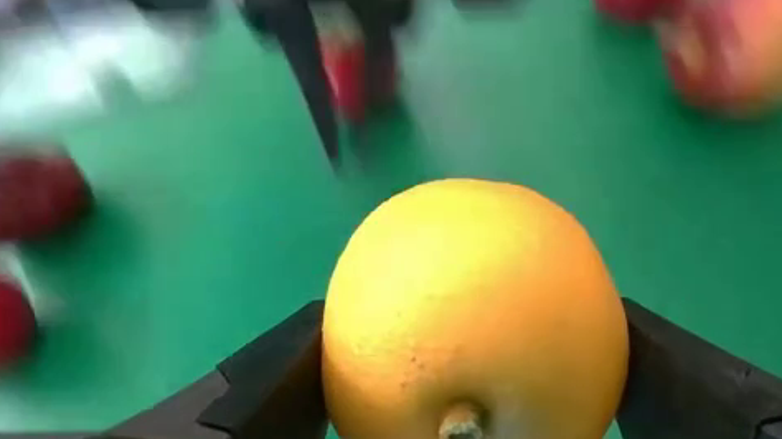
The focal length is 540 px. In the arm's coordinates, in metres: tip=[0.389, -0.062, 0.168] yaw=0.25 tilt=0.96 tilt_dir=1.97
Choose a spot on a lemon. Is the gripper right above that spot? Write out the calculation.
Lemon: pixel (474, 344)
Spot straight below the gripper: (470, 329)
Gap right in the image ≈ 0.003 m
Gap up in the image ≈ -0.016 m
Image right, in the arm's axes = (cos(yaw), sin(yaw)) = (cos(0.25), sin(0.25)) = (0.969, 0.247)
Image up, in the arm's axes = (-sin(yaw), cos(yaw)) = (-0.247, 0.969)
Move = gap right × image right + gap up × image up = 0.003 × (0.969, 0.247) + (-0.016) × (-0.247, 0.969) = (0.007, -0.015) m
New position = tip + move = (0.389, -0.062) + (0.007, -0.015) = (0.396, -0.077) m
Distance to move = √(0.007² + (-0.015)²) = 0.017 m
Lined up (within 0.02 m)? 0.017 < 0.02, so yes
